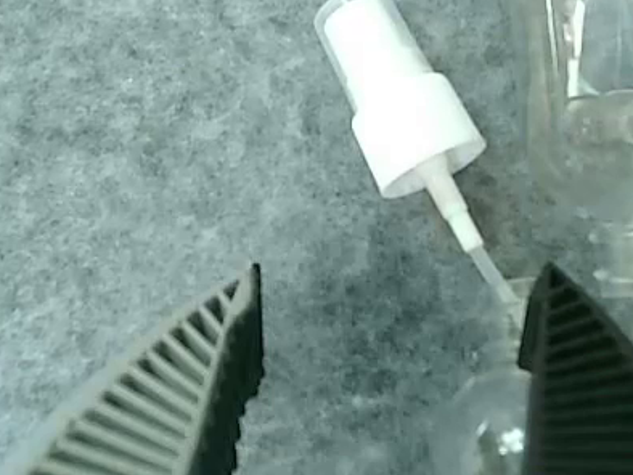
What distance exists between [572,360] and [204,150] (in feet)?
0.30

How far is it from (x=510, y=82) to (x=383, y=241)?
0.05 meters

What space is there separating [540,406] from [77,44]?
0.13 meters

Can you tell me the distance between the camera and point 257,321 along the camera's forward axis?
12.6cm

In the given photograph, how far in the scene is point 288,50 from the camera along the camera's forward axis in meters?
0.17

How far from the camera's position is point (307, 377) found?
0.15 metres

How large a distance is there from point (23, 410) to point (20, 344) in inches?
0.52

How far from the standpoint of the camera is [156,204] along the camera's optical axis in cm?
15.8

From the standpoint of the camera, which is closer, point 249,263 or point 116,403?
point 116,403

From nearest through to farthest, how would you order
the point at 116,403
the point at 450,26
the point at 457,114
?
1. the point at 116,403
2. the point at 457,114
3. the point at 450,26

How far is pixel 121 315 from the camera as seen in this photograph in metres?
0.15

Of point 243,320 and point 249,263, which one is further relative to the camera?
point 249,263

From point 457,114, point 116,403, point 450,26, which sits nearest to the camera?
point 116,403

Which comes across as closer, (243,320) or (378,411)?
(243,320)

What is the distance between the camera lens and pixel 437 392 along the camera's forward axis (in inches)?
5.78

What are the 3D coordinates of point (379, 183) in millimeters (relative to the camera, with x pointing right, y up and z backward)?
(12, 11, -142)

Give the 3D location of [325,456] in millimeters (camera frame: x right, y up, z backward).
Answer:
(2, -43, -146)

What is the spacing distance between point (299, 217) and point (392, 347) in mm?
34

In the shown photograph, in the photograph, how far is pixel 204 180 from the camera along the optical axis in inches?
6.25

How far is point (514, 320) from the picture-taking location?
0.479 feet

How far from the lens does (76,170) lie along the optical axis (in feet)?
0.53

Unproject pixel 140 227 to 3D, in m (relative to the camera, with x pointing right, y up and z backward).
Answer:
(-0.038, 0.002, -0.157)

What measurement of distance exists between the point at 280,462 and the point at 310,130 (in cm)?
7.0
